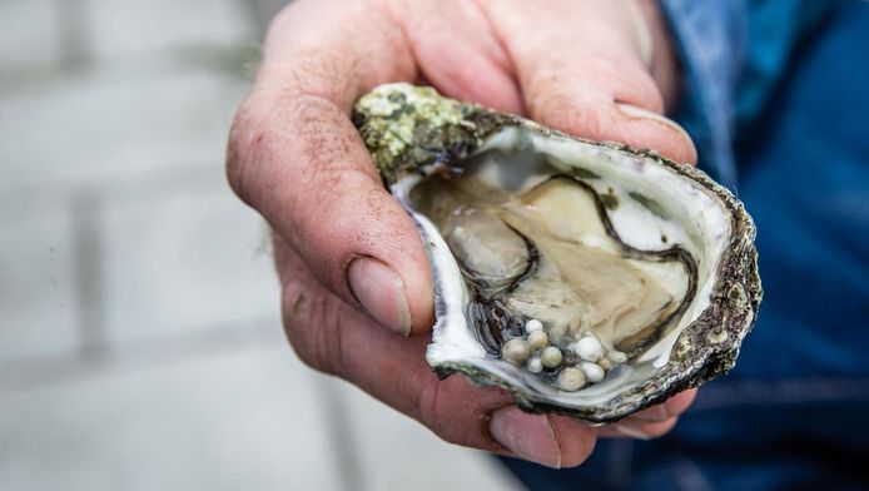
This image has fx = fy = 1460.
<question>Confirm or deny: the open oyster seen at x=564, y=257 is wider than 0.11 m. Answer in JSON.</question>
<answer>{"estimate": false}</answer>
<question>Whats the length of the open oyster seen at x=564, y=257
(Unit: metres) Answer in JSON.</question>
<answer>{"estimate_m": 0.098}</answer>
